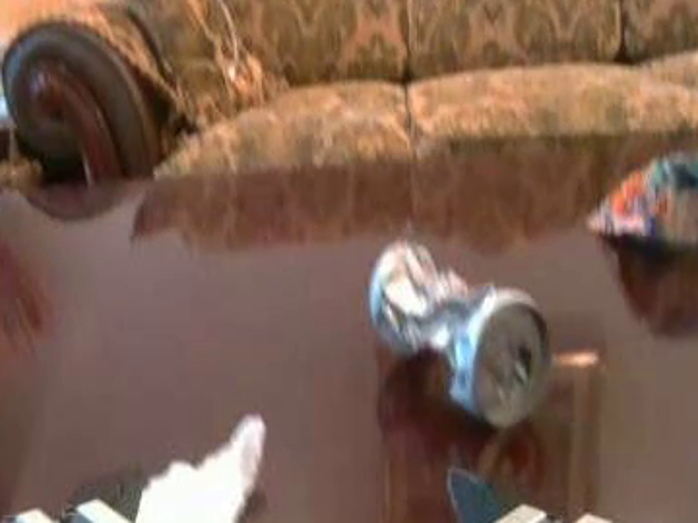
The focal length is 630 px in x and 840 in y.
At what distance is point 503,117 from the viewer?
1.20m

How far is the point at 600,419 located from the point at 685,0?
60.49 inches

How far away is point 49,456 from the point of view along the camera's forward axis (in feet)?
1.12

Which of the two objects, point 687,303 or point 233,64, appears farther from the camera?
point 233,64

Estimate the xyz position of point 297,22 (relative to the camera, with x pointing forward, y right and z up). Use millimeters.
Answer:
(1692, -143, 481)

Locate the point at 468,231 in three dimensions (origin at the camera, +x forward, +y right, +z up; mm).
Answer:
(608, 108, 21)

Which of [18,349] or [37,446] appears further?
[18,349]

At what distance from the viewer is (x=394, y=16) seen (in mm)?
1695

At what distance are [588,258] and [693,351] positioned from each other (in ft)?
0.44

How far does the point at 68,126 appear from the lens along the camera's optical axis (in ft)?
4.03

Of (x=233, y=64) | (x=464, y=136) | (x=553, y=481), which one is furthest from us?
(x=233, y=64)

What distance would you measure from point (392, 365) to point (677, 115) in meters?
0.93

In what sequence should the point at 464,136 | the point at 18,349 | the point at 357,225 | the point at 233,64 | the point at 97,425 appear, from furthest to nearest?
the point at 233,64 → the point at 464,136 → the point at 357,225 → the point at 18,349 → the point at 97,425

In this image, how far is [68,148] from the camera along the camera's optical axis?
1255 millimetres

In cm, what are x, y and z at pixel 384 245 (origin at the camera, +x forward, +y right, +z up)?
(59.4, 3.1, 1.2)

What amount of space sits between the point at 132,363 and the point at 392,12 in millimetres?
1403

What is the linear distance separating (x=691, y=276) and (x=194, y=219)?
1.520 ft

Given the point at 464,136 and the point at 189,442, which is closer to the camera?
the point at 189,442

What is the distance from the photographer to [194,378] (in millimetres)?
408

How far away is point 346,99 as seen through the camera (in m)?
1.44

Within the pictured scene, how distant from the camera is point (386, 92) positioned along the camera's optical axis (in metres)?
1.56

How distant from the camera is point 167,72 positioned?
1325mm

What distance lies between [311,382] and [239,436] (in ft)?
0.20
